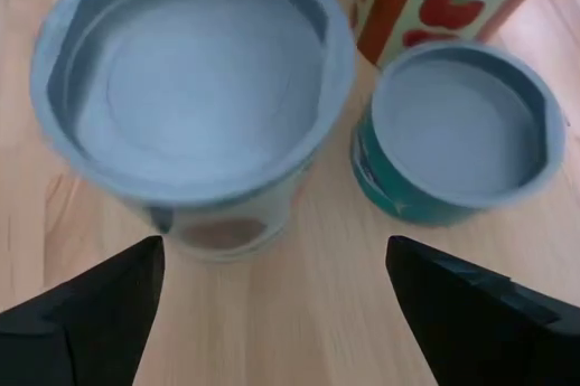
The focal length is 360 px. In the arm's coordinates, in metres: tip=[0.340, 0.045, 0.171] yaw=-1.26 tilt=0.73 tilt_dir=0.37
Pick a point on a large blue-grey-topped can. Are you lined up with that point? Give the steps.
Large blue-grey-topped can: at (194, 90)
Going straight down, the gripper lands at: (278, 266)
Gap right in the image ≈ -0.020 m
Gap up in the image ≈ 0.025 m
Image right, in the arm's axes = (cos(yaw), sin(yaw)) = (cos(-1.26), sin(-1.26)) = (0.306, -0.952)
Image up, in the arm's axes = (-sin(yaw), cos(yaw)) = (0.952, 0.306)
Move = gap right * image right + gap up * image up = -0.020 * (0.306, -0.952) + 0.025 * (0.952, 0.306) = (0.018, 0.027) m
Target = tip + move = (0.340, 0.045) + (0.018, 0.027) = (0.358, 0.072) m
Distance to move = sqrt(0.018^2 + 0.027^2) = 0.032 m
Lined up (within 0.02 m)? 0.032 >= 0.02, so no
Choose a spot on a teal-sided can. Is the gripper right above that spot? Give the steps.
Teal-sided can: at (457, 134)
Going straight down, the gripper lands at: (278, 266)
Gap right in the image ≈ 0.063 m
Gap up in the image ≈ 0.042 m
Image right, in the arm's axes = (cos(yaw), sin(yaw)) = (cos(-1.26), sin(-1.26)) = (0.306, -0.952)
Image up, in the arm's axes = (-sin(yaw), cos(yaw)) = (0.952, 0.306)
Move = gap right * image right + gap up * image up = 0.063 * (0.306, -0.952) + 0.042 * (0.952, 0.306) = (0.059, -0.047) m
Target = tip + move = (0.340, 0.045) + (0.059, -0.047) = (0.399, -0.002) m
Distance to move = sqrt(0.059^2 + (-0.047)^2) = 0.075 m
Lined up (within 0.02 m)? 0.075 >= 0.02, so no
